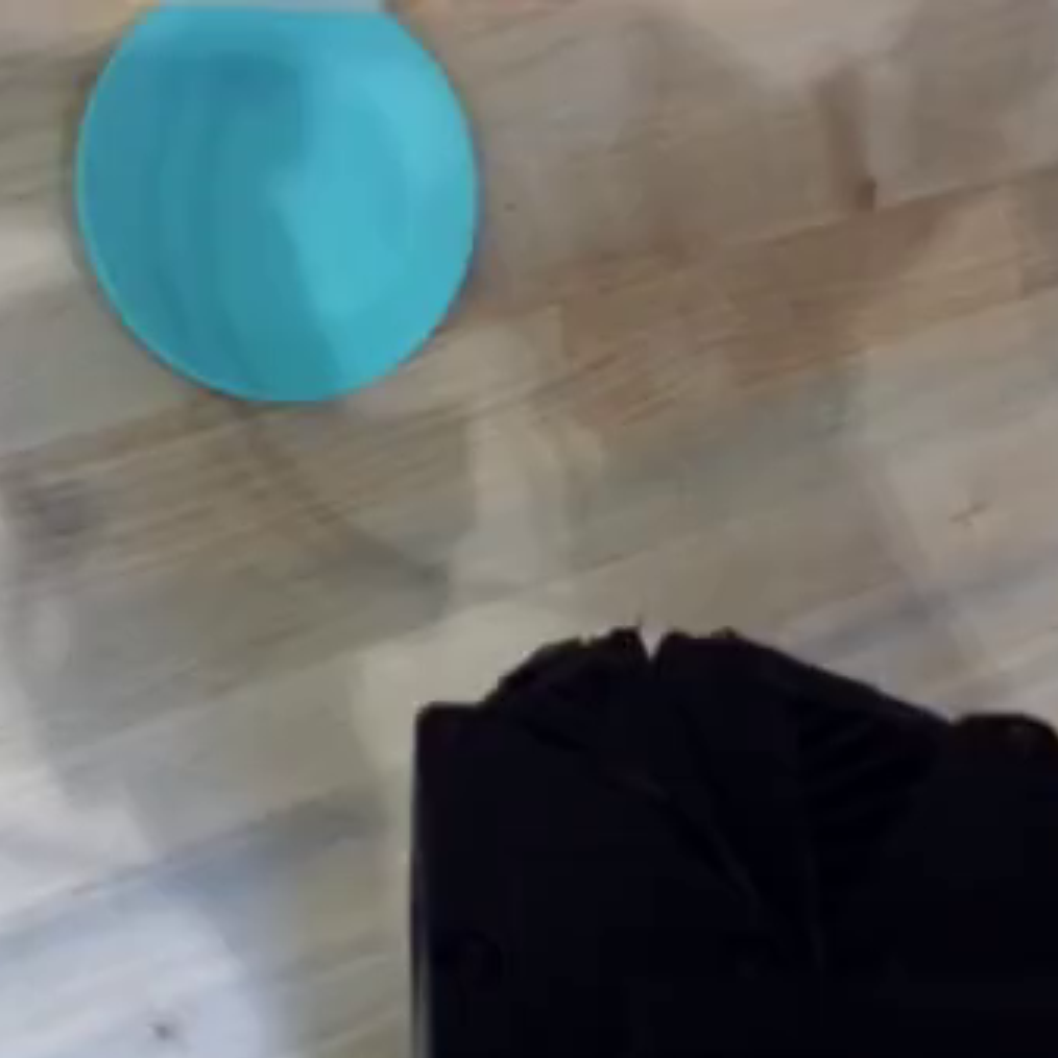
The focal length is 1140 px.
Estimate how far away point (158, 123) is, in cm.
30.8
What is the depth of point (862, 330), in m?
0.40
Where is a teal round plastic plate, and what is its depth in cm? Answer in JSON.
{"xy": [277, 142], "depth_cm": 31.9}
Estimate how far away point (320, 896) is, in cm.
39.0
